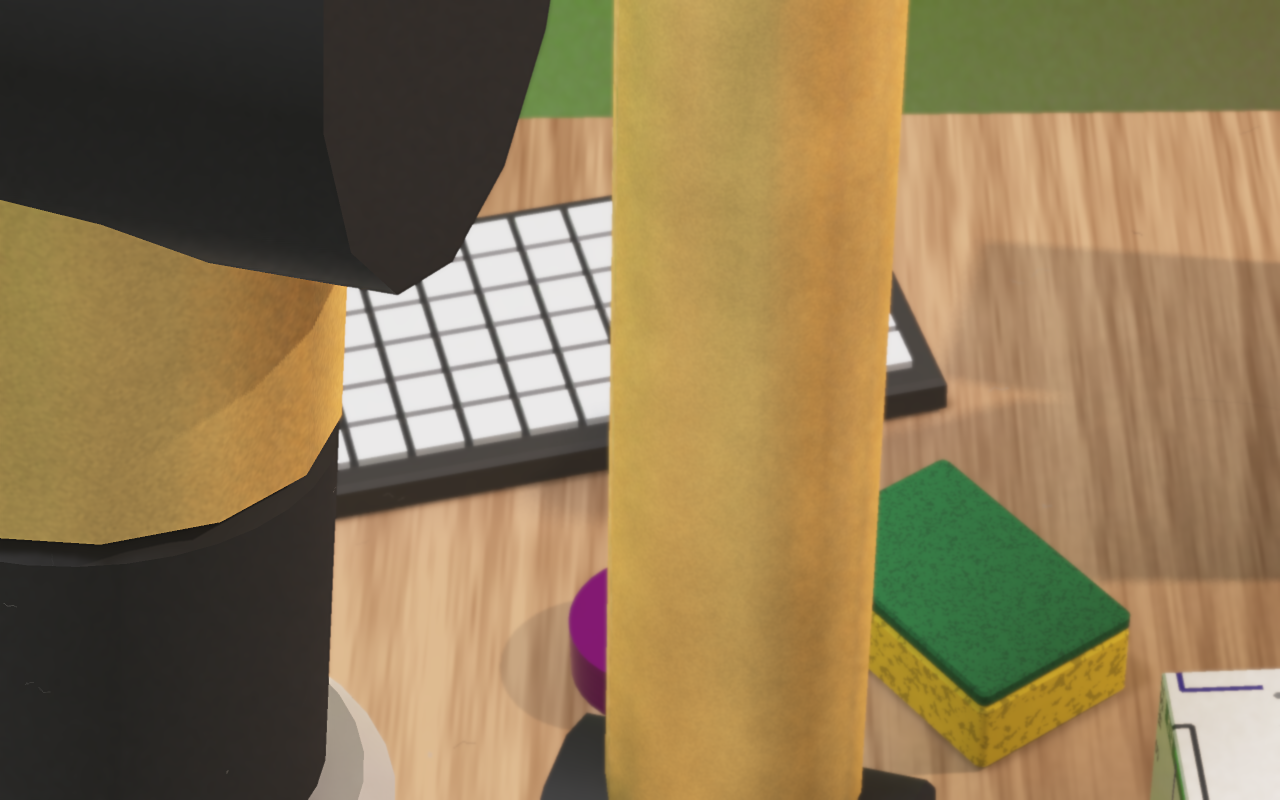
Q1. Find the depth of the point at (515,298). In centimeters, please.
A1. approx. 126.1 cm

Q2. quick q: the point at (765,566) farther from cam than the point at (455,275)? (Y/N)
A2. N

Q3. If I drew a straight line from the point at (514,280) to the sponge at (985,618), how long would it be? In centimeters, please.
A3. approx. 23.8 cm

